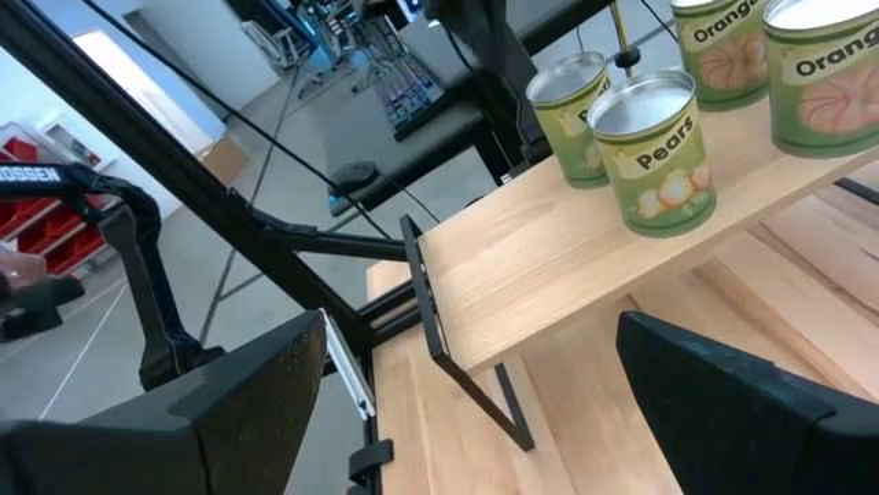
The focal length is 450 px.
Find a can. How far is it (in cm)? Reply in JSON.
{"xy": [646, 112], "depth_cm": 28.3}
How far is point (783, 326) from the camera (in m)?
0.387
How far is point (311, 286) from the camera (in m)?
0.566
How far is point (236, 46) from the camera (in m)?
5.110
